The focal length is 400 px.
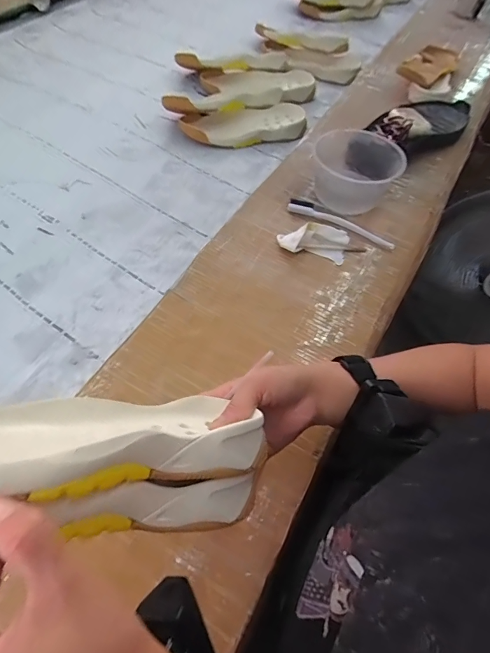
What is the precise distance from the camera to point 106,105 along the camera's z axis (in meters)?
0.81

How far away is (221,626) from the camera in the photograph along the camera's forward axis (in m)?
0.34

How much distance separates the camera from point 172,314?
0.50 metres

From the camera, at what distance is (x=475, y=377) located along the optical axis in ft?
1.14

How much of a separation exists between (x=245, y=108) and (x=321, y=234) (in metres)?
0.39

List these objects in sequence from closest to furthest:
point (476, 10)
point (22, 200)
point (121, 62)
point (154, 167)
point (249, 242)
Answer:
point (249, 242) → point (22, 200) → point (154, 167) → point (121, 62) → point (476, 10)

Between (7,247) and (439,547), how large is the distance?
24.92 inches

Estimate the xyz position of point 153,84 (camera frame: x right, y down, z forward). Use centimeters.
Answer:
(-20.4, -54.0, 87.9)

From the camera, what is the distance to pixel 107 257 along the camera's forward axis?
0.59 meters

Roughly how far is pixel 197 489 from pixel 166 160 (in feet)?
2.12

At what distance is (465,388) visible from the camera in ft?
1.13

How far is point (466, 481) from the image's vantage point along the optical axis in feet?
0.77

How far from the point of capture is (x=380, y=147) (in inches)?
24.87

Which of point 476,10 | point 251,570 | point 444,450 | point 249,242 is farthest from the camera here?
point 476,10

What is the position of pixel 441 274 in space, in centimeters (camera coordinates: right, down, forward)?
(57.0, -15.2, 116.3)

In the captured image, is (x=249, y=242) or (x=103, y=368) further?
(x=249, y=242)

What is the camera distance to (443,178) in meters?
0.71

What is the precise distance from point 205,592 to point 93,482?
207mm

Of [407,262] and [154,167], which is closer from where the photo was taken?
[407,262]

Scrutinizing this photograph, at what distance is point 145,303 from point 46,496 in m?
0.38

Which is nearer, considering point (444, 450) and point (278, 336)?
point (444, 450)

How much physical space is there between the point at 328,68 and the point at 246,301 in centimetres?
75.9

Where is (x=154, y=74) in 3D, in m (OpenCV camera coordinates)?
(-0.208, -0.583, 0.909)
